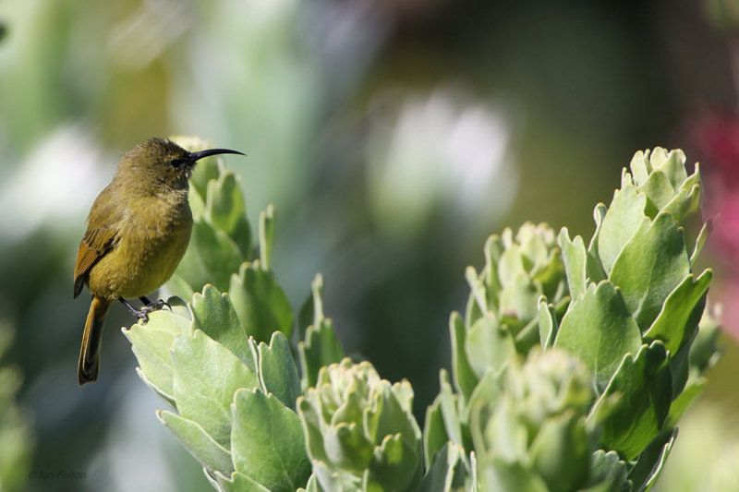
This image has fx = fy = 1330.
Relative to the camera, the perched bird at (134, 236) sits at a depth of 55.9 centimeters.
The surface at (324, 198) has a depth from the camera of 66.5 centimeters.
In camera coordinates, the surface at (495, 175) has a depth of 71.3 centimeters.
The surface at (37, 166) appears at a camera distance of 62.4 centimeters.
The surface at (571, 330) sits 37.9 centimeters from the camera.
The segment joining the perched bird at (134, 236) and the surface at (571, 330) has a length of 24.0 centimeters.
